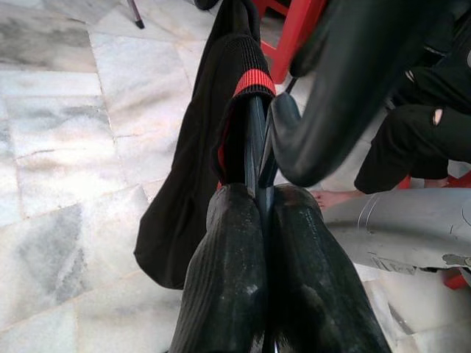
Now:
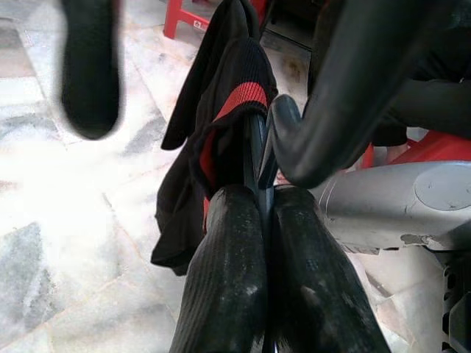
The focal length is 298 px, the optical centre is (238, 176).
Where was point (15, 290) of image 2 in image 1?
[52, 263]
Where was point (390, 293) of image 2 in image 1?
[413, 331]
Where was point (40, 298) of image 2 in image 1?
[73, 275]
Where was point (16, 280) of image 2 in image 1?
[54, 254]
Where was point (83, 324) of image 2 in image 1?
[107, 307]
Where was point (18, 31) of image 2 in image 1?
[88, 33]
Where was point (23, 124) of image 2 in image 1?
[80, 114]
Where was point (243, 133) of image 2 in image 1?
on the gripper
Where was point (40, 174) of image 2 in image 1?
[88, 161]
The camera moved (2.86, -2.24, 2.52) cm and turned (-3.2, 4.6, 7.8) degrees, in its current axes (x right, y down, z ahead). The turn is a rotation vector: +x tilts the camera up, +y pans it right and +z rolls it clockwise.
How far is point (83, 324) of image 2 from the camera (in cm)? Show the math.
Match in image 1: (107, 307)
Lens distortion: small
Corrected for the turn = (107, 307) rotated by (3.2, -4.6, -7.8) degrees = (100, 310)
Disparity in x = 100 - 83 = 17 px
Pixels from centre = 100 - 238 = -138 px
Depth = (focal length · move right - pixels from centre · move ahead) / disparity = (298 · 2.86 - (-138) · 2.52) / 17 = (852.28 - (-347.76)) / 17 = 1200.04 / 17 = 70.6 cm
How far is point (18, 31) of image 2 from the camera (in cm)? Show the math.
Match in image 1: (88, 33)
Lens distortion: small
Corrected for the turn = (88, 33) rotated by (3.2, -4.6, -7.8) degrees = (31, 30)
Disparity in x = 31 - 18 = 13 px
Pixels from centre = 31 - 238 = -207 px
Depth = (focal length · move right - pixels from centre · move ahead) / disparity = (298 · 2.86 - (-207) · 2.52) / 13 = (852.28 - (-521.64)) / 13 = 1373.92 / 13 = 105.7 cm
